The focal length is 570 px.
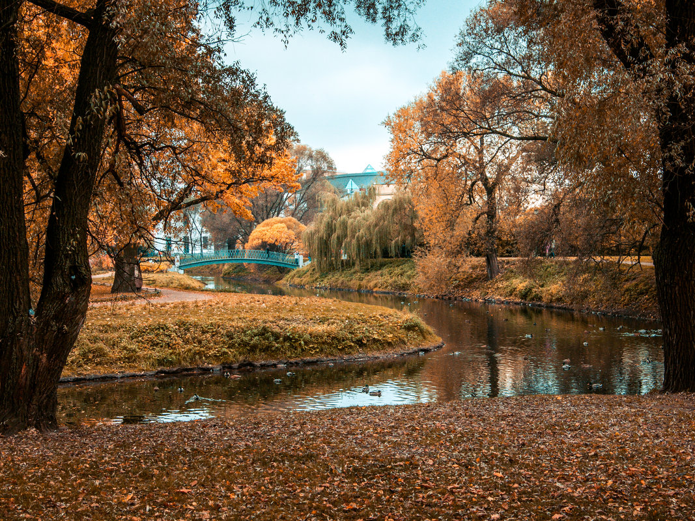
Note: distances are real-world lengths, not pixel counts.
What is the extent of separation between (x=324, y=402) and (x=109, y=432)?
15.6 ft

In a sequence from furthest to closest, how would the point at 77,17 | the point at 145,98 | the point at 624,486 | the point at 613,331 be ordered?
the point at 613,331
the point at 145,98
the point at 77,17
the point at 624,486

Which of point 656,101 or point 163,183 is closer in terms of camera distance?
point 656,101

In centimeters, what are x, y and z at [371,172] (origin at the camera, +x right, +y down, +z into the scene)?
(315, -1149, 7428)

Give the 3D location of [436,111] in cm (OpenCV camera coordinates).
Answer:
(291, -488, 1859)

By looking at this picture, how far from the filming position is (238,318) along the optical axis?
16273 millimetres

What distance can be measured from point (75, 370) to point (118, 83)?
7614mm

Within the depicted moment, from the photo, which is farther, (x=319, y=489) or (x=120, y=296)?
(x=120, y=296)

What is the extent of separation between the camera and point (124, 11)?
20.8 ft

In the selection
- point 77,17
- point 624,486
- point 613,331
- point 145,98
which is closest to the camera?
point 624,486

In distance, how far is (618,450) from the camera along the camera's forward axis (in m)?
5.54

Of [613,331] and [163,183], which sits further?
[613,331]

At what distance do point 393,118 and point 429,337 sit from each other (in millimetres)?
10670

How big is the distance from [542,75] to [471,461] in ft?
39.8

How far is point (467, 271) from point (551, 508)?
31.1m

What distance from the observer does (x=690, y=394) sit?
28.2 ft

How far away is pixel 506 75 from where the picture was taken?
16.6 metres

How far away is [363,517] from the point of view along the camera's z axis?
4.13 m

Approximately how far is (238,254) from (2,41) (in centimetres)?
4264

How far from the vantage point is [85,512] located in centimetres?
417

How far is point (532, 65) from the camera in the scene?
48.2 ft

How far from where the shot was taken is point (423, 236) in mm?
37661

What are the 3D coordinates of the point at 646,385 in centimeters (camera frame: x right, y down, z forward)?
(625, 262, 1185)
